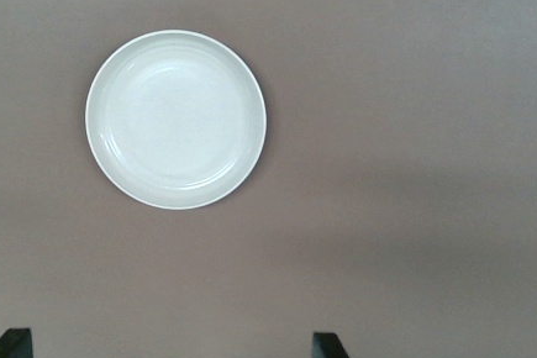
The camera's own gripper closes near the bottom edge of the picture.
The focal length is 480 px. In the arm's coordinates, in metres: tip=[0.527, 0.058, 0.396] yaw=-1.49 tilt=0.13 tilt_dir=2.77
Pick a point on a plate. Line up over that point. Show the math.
Plate: pixel (175, 105)
Spot straight below the gripper: (214, 141)
Gap right in the picture ≈ -0.044 m
Gap up in the picture ≈ 0.041 m
Picture right, in the arm's axes = (cos(yaw), sin(yaw)) = (cos(-1.49), sin(-1.49)) = (0.081, -0.997)
Picture up, in the arm's axes = (-sin(yaw), cos(yaw)) = (0.997, 0.081)
Move = gap right × picture right + gap up × picture up = -0.044 × (0.081, -0.997) + 0.041 × (0.997, 0.081) = (0.037, 0.047) m
Target = tip + move = (0.527, 0.058) + (0.037, 0.047) = (0.564, 0.105) m
Length of the move = √(0.037² + 0.047²) = 0.060 m
Lined up already (within 0.02 m)? 0.060 ≥ 0.02, so no
